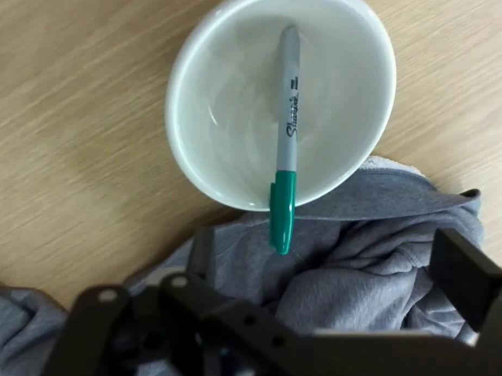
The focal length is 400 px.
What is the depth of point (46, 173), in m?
0.265
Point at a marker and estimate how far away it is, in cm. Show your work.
Pixel: (287, 130)
Opposite edges: (279, 253), (293, 25)
Span in pixels = sqrt((293 - 279)^2 + (253 - 25)^2) = 228 px
Physical span ≈ 13.6 cm
Depth = focal length * physical span / span in pixels = 400 * 13.6 / 228 = 23.9 cm
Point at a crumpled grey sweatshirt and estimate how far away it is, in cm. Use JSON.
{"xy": [352, 273], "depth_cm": 31.7}
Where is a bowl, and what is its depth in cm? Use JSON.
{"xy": [227, 108], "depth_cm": 26.6}
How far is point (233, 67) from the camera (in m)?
0.253
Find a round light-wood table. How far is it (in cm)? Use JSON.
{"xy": [31, 136], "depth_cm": 24.9}
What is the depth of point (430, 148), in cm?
34.2
